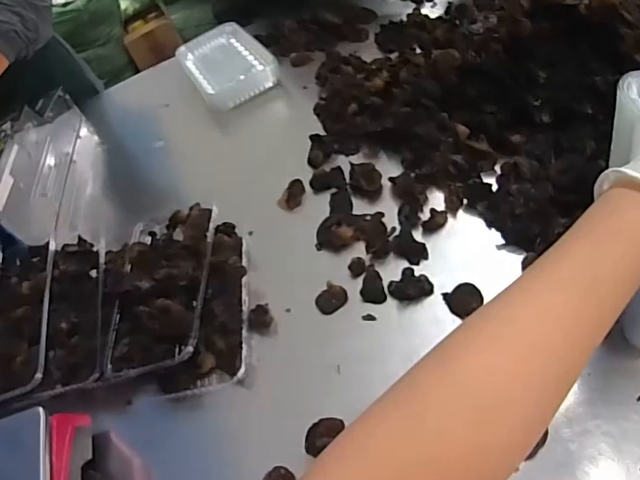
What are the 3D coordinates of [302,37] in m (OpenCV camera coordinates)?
(-0.027, -0.364, 0.921)

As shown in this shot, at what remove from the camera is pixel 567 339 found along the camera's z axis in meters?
0.206

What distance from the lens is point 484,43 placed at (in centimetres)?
63.9

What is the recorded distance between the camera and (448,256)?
1.863 feet

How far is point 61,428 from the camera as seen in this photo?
0.475m

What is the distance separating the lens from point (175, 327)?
54.2 centimetres

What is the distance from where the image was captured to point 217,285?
0.596 metres

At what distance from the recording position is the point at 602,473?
383mm

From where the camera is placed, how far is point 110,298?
60.9 centimetres

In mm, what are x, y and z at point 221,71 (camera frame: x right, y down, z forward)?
(-169, -300, 914)

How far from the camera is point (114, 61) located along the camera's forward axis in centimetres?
211.8

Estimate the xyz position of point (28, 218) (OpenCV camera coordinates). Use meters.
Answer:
(-0.446, -0.042, 0.746)
